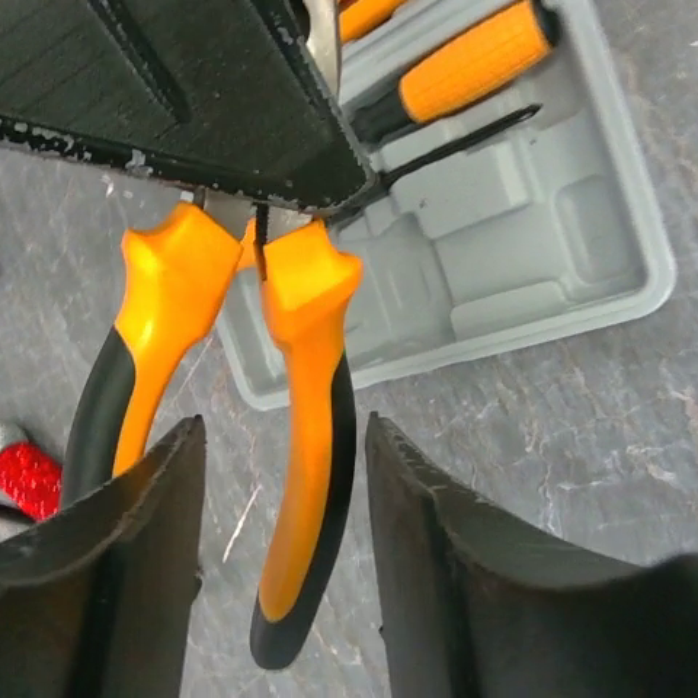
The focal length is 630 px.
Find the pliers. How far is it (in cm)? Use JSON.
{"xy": [183, 255], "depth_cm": 11.1}
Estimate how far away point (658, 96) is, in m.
0.211
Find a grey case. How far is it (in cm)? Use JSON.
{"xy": [509, 246], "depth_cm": 24.1}
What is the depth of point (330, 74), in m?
0.114
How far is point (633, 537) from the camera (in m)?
0.246
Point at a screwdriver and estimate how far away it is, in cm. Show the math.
Pixel: (500, 47)
Edges: (440, 48), (473, 101)
Size in pixels = √((473 − 440)² + (101 − 48)²) = 62 px
True size ≈ 2.2 cm
Distance = focal length × true size / size in pixels = 630 × 2.2 / 62 = 22.4 cm
